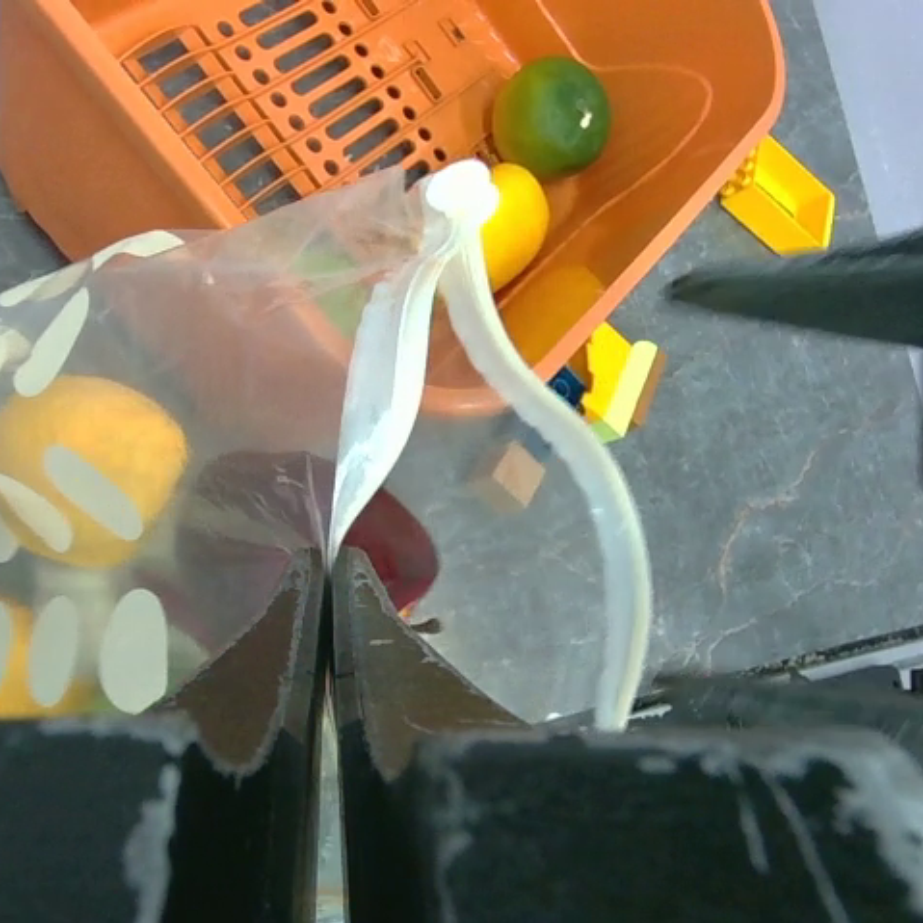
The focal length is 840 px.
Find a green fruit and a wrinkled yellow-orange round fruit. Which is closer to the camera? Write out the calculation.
Green fruit: pixel (550, 114), depth: about 49.7 cm
Wrinkled yellow-orange round fruit: pixel (83, 448), depth: about 19.3 cm
Compare the depths: 19.3 < 49.7
Answer: wrinkled yellow-orange round fruit
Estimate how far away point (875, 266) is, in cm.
16.5
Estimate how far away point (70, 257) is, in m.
0.38
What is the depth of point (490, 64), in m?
0.55
